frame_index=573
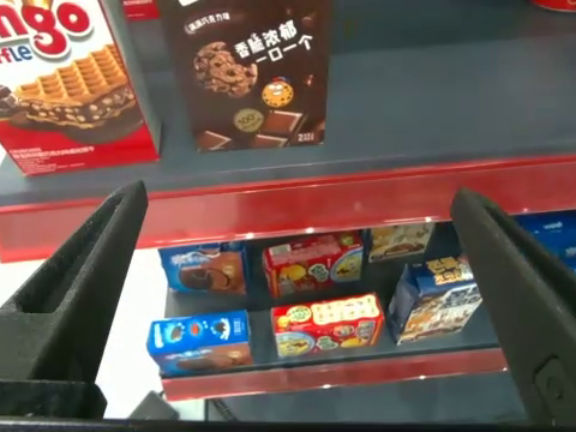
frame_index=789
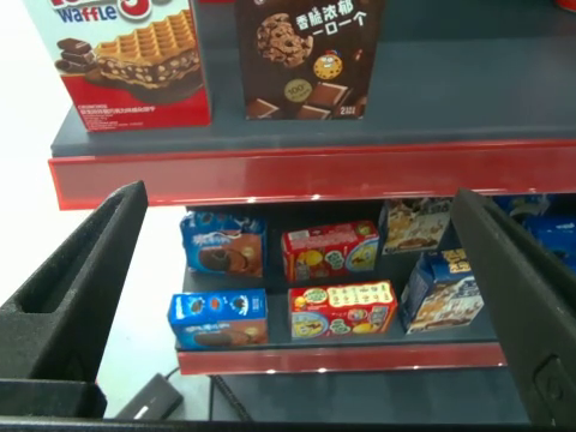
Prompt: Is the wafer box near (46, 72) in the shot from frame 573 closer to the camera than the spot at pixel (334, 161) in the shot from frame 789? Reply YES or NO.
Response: YES

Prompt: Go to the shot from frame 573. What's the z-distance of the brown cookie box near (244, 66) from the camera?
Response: Around 0.202 m

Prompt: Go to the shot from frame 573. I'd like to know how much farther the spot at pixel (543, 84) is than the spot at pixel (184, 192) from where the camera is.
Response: Around 0.041 m

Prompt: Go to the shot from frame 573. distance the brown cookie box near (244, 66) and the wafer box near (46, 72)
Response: Around 0.101 m

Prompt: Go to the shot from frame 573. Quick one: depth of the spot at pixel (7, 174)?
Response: Around 0.245 m

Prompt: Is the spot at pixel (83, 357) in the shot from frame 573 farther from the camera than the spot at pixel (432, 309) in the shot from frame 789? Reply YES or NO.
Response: NO

